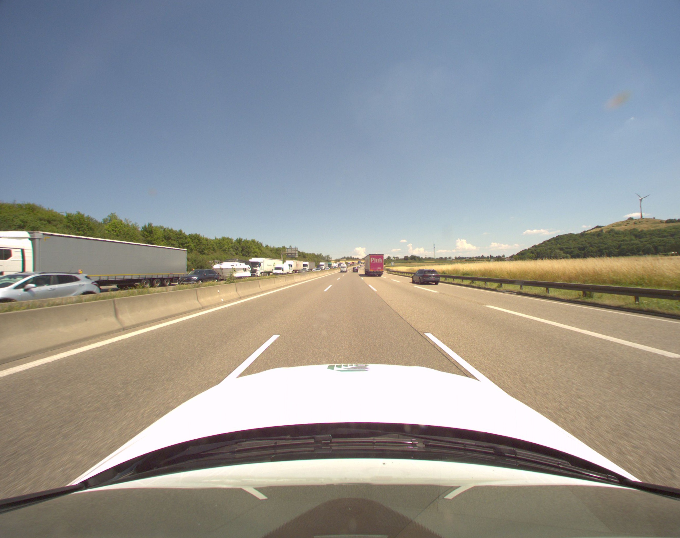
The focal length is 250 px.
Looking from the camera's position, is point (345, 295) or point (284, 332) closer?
point (284, 332)

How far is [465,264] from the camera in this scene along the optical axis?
35.0 m

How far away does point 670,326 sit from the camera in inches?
256

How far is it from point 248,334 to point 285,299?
275 inches

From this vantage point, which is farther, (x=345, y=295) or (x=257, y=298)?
(x=345, y=295)

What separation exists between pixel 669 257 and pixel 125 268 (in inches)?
1372

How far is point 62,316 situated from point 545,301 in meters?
16.3

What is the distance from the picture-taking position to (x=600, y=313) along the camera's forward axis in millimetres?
8453

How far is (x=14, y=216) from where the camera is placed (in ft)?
115

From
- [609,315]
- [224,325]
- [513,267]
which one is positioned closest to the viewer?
[224,325]

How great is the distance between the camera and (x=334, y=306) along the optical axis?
33.7ft

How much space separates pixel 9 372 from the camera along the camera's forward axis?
388 centimetres

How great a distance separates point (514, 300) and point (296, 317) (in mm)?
10263

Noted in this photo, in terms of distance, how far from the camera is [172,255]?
26.7 m

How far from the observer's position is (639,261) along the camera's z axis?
510 inches

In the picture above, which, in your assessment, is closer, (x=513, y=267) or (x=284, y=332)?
(x=284, y=332)

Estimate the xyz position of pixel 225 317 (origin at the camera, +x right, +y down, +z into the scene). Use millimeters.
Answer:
(-3831, 1583, 8168)

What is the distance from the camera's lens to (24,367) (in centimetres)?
408

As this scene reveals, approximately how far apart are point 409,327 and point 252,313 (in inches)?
213

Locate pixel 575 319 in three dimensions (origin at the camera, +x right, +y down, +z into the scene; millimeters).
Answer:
(6793, 1502, 7488)

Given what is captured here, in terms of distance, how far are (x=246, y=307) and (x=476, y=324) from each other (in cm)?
824

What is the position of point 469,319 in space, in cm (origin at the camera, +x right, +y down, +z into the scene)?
(376, 152, 763)

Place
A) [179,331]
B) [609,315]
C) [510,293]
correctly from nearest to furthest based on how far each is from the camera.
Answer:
1. [179,331]
2. [609,315]
3. [510,293]
